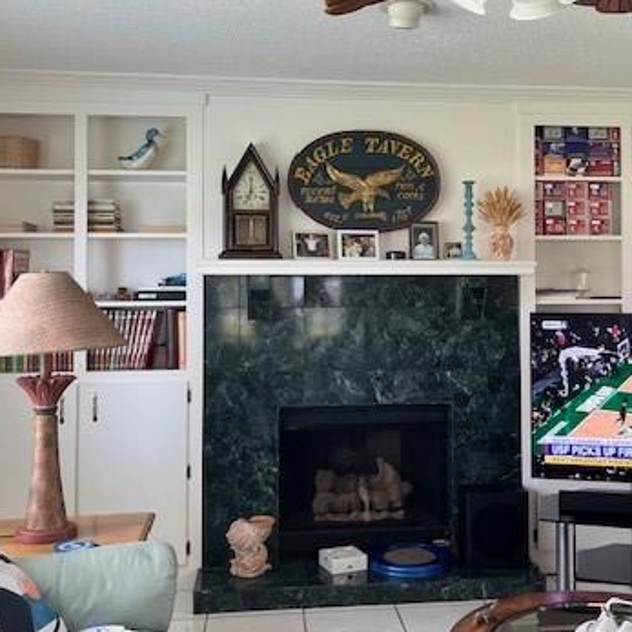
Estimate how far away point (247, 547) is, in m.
3.945
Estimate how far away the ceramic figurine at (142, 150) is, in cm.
421.9
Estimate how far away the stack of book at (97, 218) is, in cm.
415.2
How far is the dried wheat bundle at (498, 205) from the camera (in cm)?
427.0
